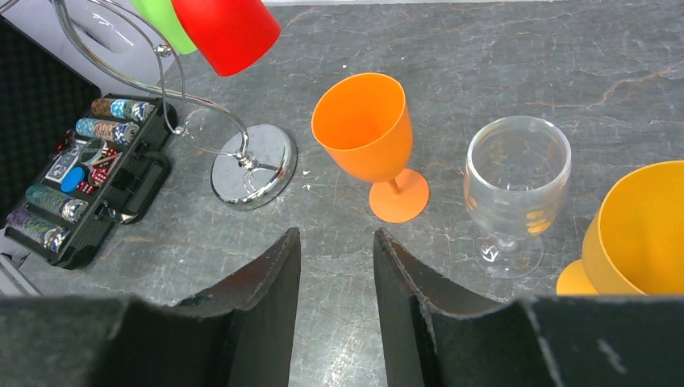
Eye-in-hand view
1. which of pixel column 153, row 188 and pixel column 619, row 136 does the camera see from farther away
Pixel column 153, row 188, it's more distant.
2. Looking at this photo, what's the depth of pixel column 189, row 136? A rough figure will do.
I'd estimate 25 inches.
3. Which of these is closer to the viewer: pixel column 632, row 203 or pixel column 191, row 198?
Pixel column 632, row 203 is closer.
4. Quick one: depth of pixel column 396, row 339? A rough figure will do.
Roughly 3 inches from the viewpoint.
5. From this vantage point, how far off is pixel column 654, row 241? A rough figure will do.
Its depth is about 9 inches.
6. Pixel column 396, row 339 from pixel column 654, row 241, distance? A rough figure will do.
Around 9 inches.
